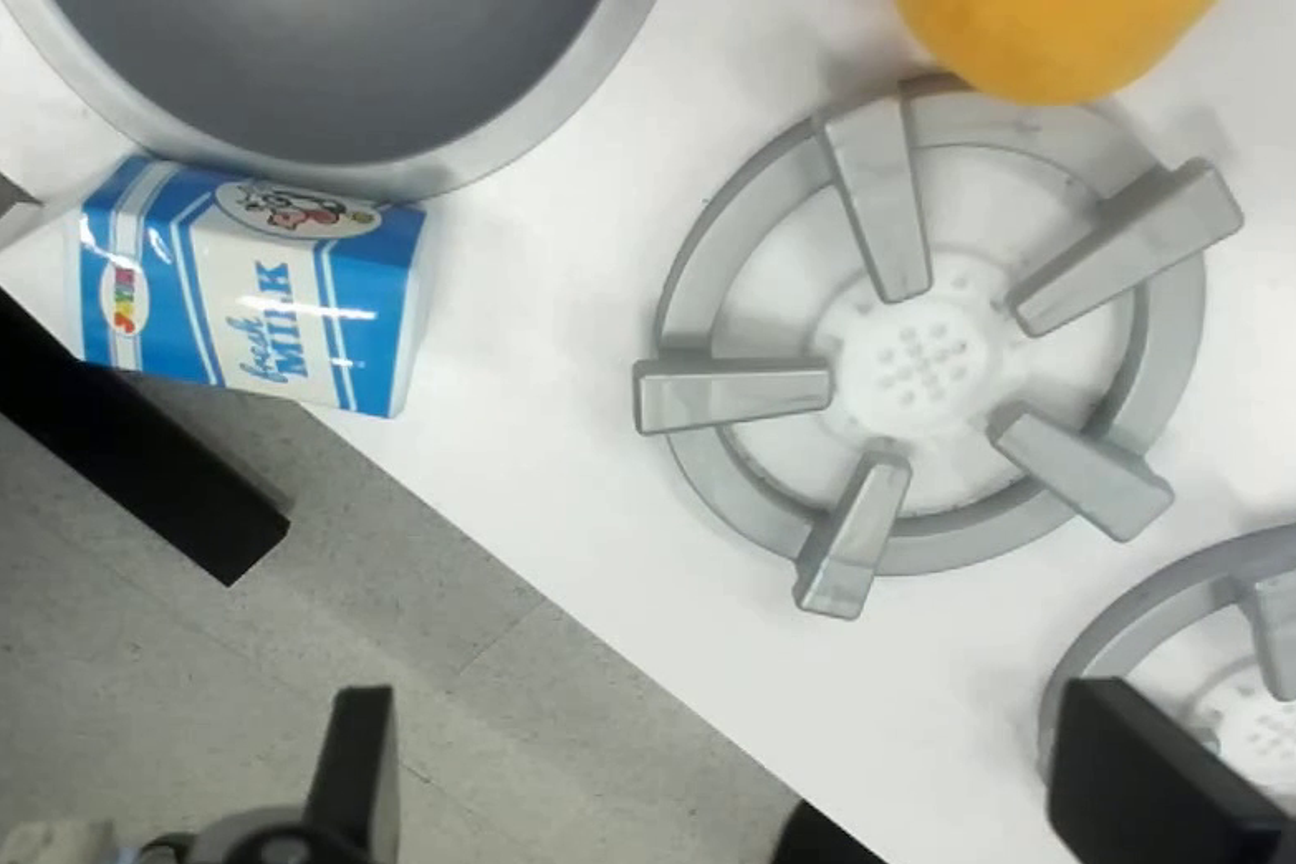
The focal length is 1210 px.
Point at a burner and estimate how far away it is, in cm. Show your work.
Location: (899, 427)
Opposite edges: (666, 289), (1169, 414)
Span in the image = sqrt((1169 - 666)^2 + (414 - 289)^2) = 518 px
Physical span: about 13.2 cm
Depth = focal length * physical span / span in the image = 1210 * 13.2 / 518 = 30.8 cm
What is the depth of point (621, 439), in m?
0.333
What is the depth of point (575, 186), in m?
0.294
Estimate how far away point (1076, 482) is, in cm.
30.7
